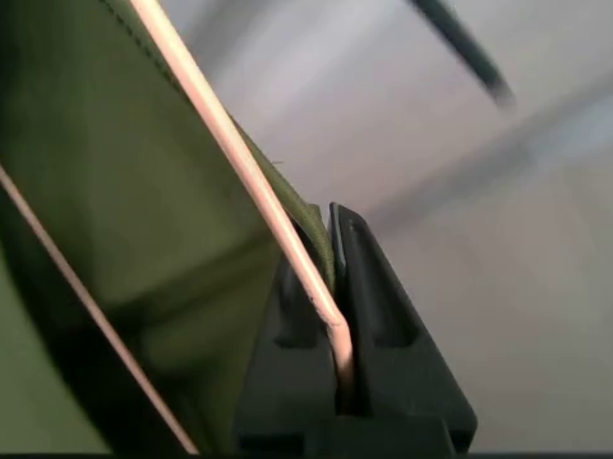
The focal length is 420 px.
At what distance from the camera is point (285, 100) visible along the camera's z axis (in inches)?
49.04

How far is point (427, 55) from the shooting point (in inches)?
43.99

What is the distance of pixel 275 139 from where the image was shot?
1.380 metres

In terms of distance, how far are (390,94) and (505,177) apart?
43.4 centimetres

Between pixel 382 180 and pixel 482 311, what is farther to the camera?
pixel 382 180

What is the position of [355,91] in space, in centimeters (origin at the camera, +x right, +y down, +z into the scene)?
(14.1, -40.7, 121.2)

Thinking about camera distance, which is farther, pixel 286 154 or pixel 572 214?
pixel 286 154

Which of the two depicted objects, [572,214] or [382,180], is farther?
[382,180]

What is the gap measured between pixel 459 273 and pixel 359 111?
57.4 centimetres

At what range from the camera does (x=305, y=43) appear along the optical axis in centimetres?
108.5

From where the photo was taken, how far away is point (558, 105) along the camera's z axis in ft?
4.038

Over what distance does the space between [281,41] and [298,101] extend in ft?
0.669

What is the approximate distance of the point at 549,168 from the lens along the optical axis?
1.201m

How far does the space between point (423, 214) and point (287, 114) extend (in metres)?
0.558

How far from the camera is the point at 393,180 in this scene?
155.5 centimetres

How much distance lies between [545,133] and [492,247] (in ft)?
1.298

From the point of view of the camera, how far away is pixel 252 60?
112.9cm

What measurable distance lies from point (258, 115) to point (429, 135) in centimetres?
56.2

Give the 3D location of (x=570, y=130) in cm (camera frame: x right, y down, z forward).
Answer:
(76.3, -28.8, 121.6)

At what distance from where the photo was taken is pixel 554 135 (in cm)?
123.6

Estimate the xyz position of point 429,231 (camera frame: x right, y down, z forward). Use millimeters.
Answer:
(397, 5, 1358)
